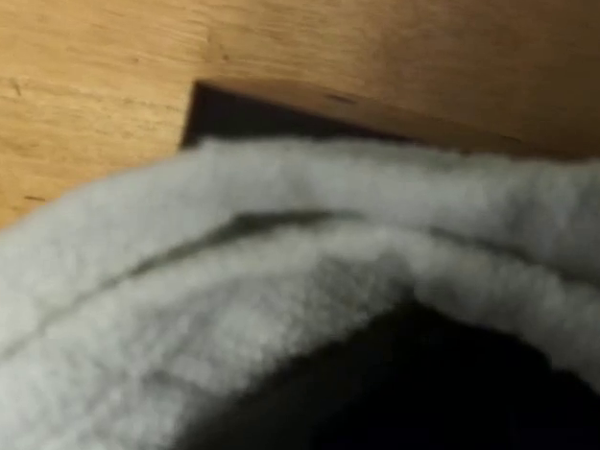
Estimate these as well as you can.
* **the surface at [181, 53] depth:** 23.1 centimeters
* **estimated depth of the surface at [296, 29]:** 22.5 centimeters
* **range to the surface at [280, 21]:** 22.5 centimeters
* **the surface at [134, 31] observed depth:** 23.2 centimeters
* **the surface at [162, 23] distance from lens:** 23.0 centimeters
